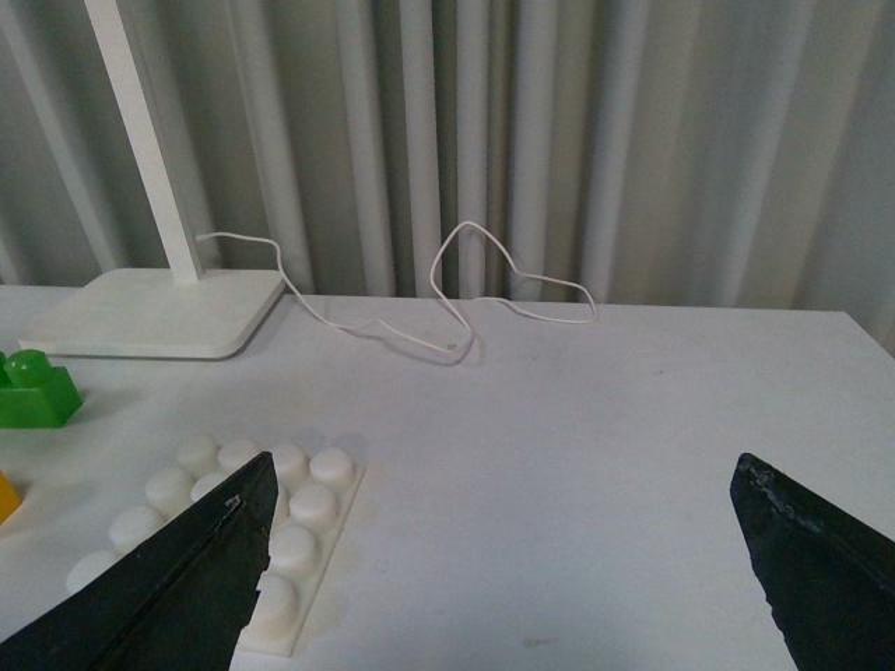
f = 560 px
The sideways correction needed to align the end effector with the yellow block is 28 cm left.
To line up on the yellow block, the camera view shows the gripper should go down.
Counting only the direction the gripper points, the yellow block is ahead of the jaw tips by 17 cm.
